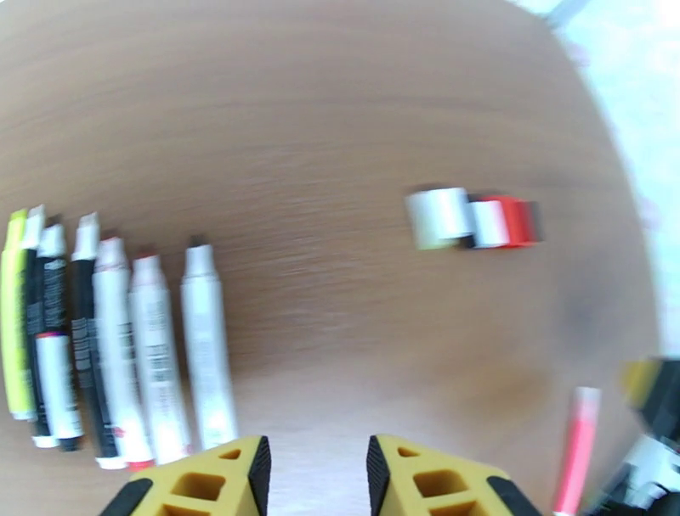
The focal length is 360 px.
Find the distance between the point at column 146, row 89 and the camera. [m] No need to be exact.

About 0.20 m from the camera.

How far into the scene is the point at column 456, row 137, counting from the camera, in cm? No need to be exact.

That's 26 cm.

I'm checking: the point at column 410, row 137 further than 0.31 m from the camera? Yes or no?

no

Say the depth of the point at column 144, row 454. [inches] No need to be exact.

It's roughly 6 in from the lens.

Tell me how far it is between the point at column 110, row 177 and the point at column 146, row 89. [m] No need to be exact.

The distance is about 0.07 m.

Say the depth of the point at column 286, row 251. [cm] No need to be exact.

20 cm or so.

